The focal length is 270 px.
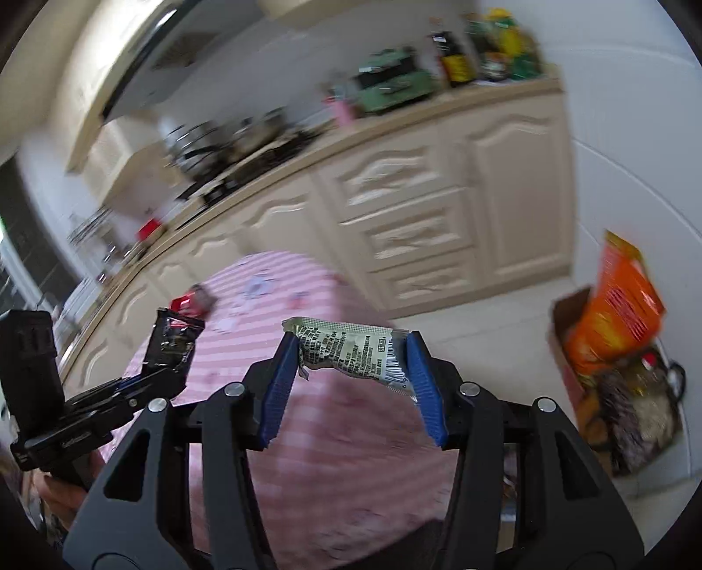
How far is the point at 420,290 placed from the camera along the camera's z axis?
1047 mm

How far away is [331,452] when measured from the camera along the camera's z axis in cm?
19.0

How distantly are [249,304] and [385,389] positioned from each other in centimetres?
23.6

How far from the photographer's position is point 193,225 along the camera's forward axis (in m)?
0.999

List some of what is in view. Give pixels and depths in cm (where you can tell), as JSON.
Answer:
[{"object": "pale green printed wrapper", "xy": [351, 355], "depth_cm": 12.0}, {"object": "orange bag", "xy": [619, 307]}, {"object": "cardboard box", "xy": [566, 342], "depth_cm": 65.5}]

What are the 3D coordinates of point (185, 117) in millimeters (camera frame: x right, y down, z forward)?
(-1007, -919, 1208)

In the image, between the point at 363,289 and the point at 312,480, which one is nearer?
the point at 312,480

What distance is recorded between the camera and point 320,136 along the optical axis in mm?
1039

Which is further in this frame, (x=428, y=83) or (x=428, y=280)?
(x=428, y=280)

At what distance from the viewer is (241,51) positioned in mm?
956

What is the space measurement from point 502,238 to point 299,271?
29.58 inches

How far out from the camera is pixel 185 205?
1622 mm

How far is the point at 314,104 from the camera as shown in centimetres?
113.3

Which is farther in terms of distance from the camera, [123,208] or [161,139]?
[123,208]

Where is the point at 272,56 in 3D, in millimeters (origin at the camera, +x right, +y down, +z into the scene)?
(-397, -1051, 977)

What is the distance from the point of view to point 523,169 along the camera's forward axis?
0.665m

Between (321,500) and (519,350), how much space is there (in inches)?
35.65

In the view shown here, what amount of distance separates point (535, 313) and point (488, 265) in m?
0.285
